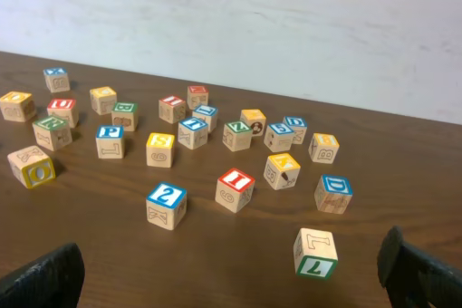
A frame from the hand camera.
Side offset from my fingertips to the yellow-faced cube located at column 30, row 162, in cm? No need to be exact. Answer in JSON. Use signs: + is right.
Answer:
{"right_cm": -20}
How far the fingers are from the block located at column 168, row 197, in cm? No need to be exact. Answer in JSON.
Answer:
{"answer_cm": 19}
What is the forward (approach-axis) distance from the jaw tips to the yellow-faced cube located at column 30, row 162, in cm? No need to be exact. Answer in JSON.
Answer:
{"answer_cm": 19}
